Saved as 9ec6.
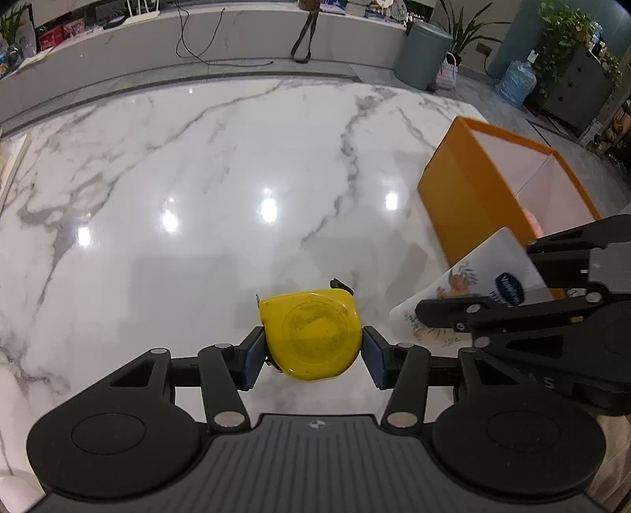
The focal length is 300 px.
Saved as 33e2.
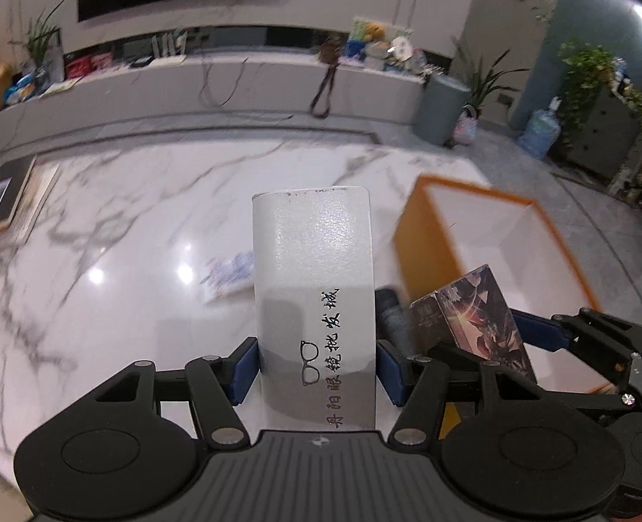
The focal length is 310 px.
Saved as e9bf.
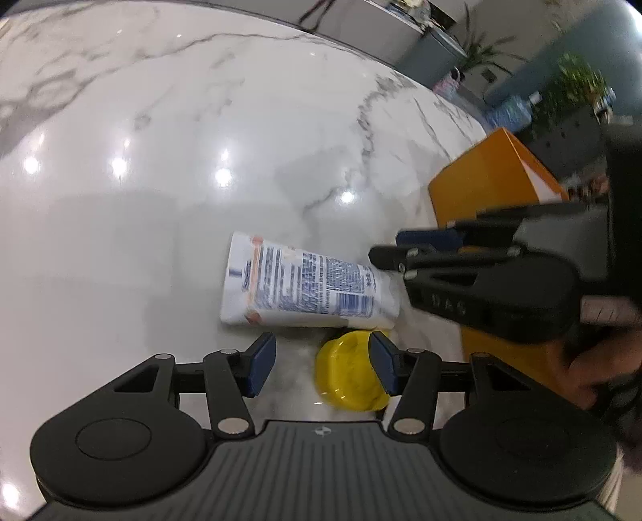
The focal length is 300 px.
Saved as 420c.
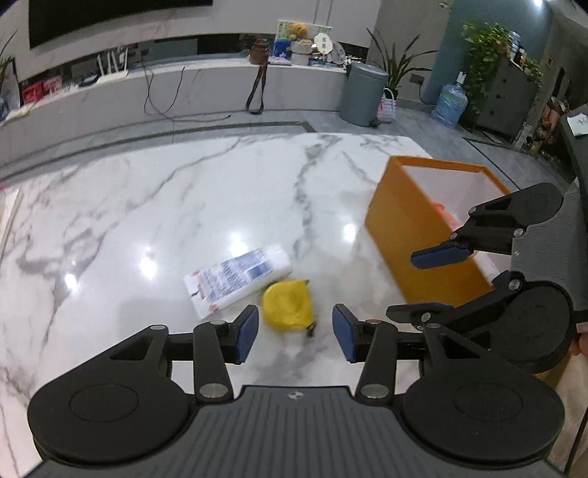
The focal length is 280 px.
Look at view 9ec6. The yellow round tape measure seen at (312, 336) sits 14.5 centimeters from the camera.
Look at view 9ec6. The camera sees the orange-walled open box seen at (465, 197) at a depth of 26.7 centimeters.
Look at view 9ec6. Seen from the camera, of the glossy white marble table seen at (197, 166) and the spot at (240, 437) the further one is the glossy white marble table seen at (197, 166).
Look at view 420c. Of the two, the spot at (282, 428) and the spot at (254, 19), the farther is the spot at (254, 19).
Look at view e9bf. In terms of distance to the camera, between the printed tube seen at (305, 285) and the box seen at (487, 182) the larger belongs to the box.
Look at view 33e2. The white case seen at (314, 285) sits 13.3 centimeters from the camera.
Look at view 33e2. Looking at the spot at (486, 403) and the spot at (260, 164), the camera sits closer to the spot at (486, 403).
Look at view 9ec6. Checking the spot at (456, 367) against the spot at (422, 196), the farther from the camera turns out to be the spot at (422, 196).
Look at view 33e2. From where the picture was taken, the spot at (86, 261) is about 34.1 centimeters away.
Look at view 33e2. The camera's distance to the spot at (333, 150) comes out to 60.2 centimeters.
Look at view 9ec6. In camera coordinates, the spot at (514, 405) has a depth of 5.6 centimeters.
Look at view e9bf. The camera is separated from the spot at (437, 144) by 39.5 centimeters.
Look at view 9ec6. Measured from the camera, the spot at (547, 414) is 4.9 centimeters away.
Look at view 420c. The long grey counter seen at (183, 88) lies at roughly 131.1 centimeters from the camera.
